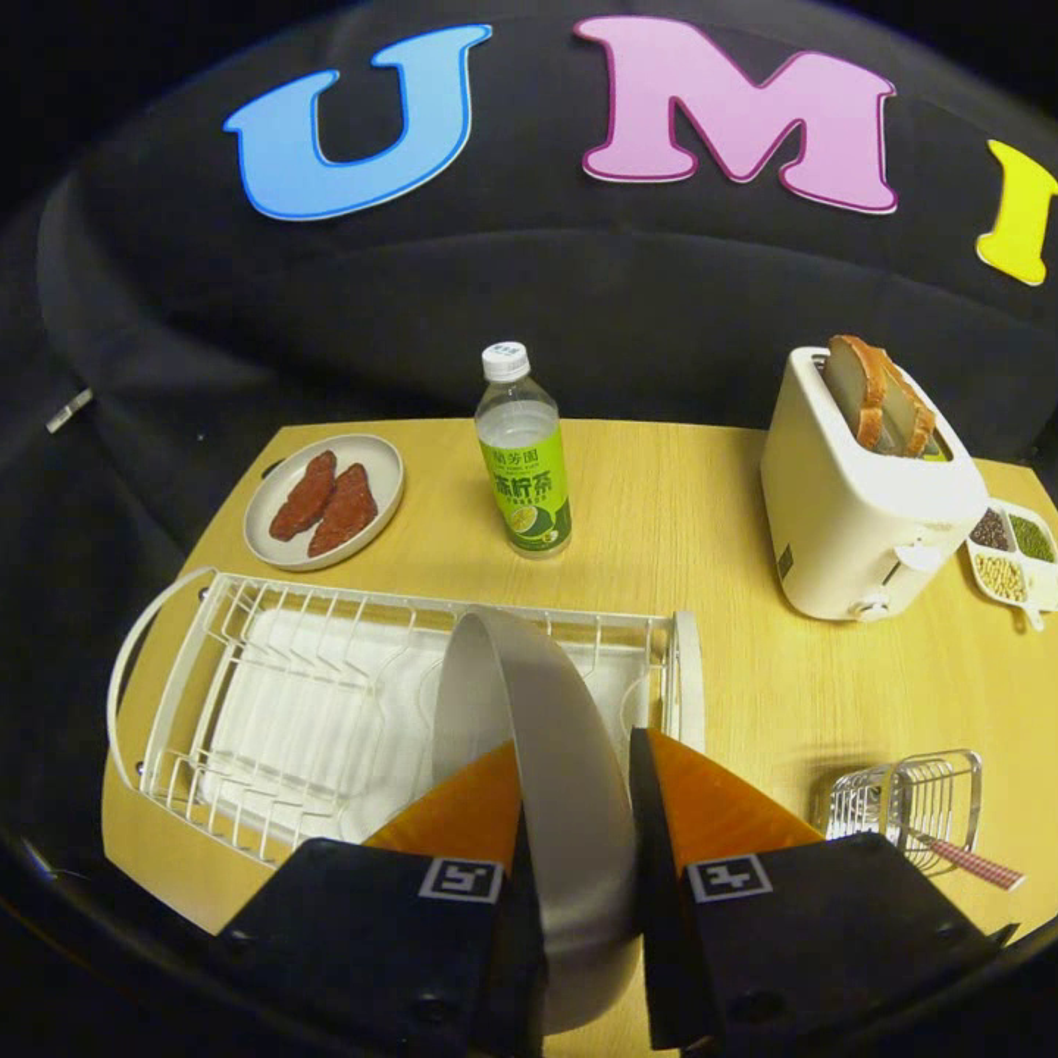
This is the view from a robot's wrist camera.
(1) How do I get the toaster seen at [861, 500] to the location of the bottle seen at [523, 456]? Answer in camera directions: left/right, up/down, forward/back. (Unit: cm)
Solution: 21.3 cm to the left, then 3.9 cm up, then 5.8 cm forward.
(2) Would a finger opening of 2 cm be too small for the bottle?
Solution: Yep.
